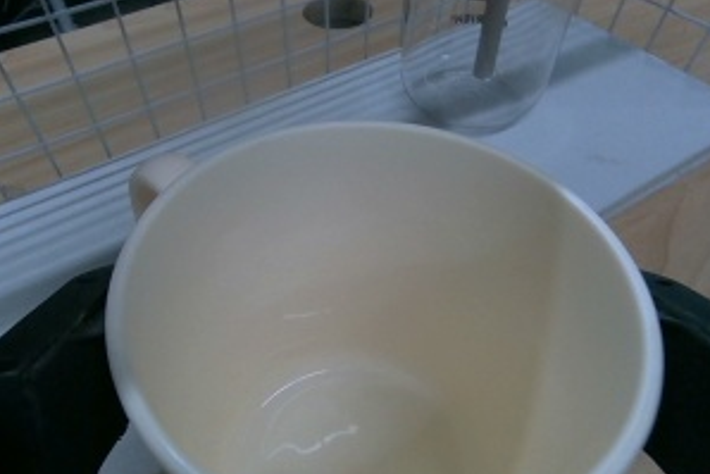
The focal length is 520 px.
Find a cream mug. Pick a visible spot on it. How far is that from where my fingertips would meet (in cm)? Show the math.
Where the fingertips would meet: pixel (356, 291), depth: about 11.4 cm
Cream mug: pixel (380, 339), depth: about 13.6 cm
Ahead = object depth - fingertip depth = 13.6 - 11.4 = 2.2 cm
Right of the fingertips: about 0.8 cm
Down from the fingertips: about 1.4 cm
Straight-line distance = sqrt(ahead^2 + right^2 + down^2) = sqrt(2.2^2 + 0.8^2 + 1.4^2) = 2.7 cm
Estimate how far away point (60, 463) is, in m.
0.069
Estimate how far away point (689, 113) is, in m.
0.259
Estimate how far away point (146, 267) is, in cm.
8.2
